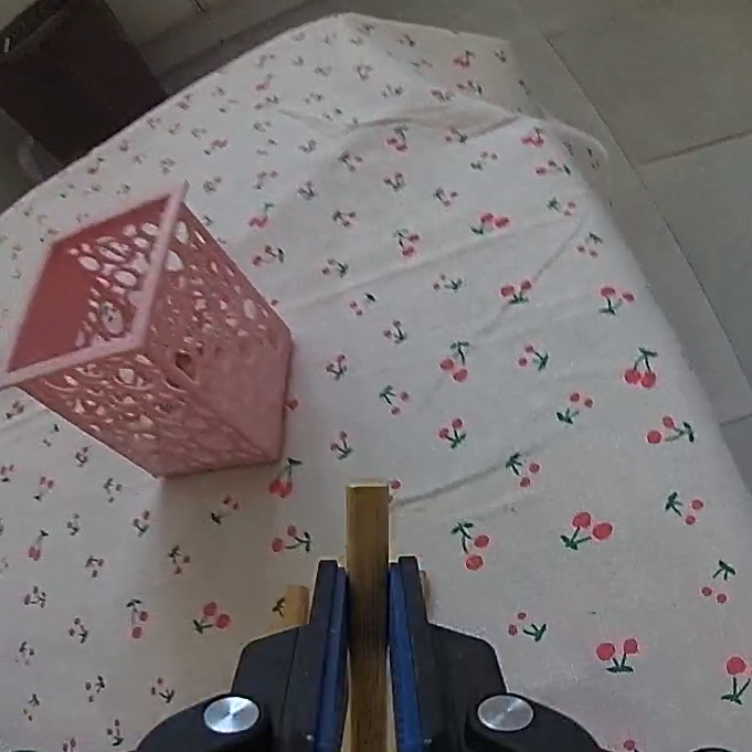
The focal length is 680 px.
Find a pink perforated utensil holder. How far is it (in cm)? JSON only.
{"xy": [149, 342], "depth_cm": 21.3}
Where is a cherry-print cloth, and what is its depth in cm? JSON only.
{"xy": [487, 358], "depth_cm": 27.2}
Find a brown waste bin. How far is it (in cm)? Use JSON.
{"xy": [63, 69], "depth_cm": 80.6}
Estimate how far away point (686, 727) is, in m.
0.18
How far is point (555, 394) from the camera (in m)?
0.25
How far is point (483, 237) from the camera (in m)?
0.30
